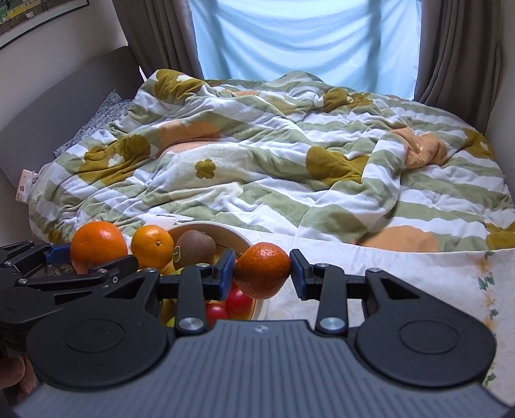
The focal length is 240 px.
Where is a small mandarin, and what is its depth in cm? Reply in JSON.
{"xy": [262, 269], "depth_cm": 12.0}
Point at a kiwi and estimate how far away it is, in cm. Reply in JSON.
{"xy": [195, 247], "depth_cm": 28.2}
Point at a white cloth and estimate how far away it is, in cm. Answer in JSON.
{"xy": [429, 272], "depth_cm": 25.7}
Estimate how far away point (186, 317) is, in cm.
6.1
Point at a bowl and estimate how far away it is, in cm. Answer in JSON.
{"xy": [233, 233], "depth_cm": 30.2}
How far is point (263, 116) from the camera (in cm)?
82.3
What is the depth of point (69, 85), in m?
0.847
